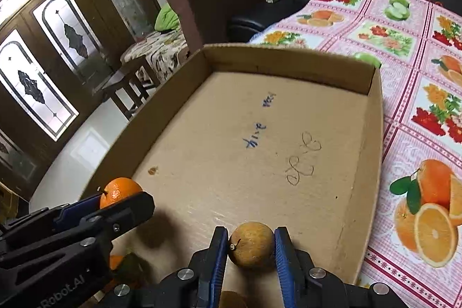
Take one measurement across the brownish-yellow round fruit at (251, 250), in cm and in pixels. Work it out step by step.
Physical size: about 2.7 cm
Edge pixels: (250, 270), (253, 221)
Size in the image = sqrt((253 - 250)^2 + (270 - 221)^2) = 49 px
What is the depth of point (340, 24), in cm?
26.9
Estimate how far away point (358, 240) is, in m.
0.100
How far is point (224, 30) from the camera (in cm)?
108.9
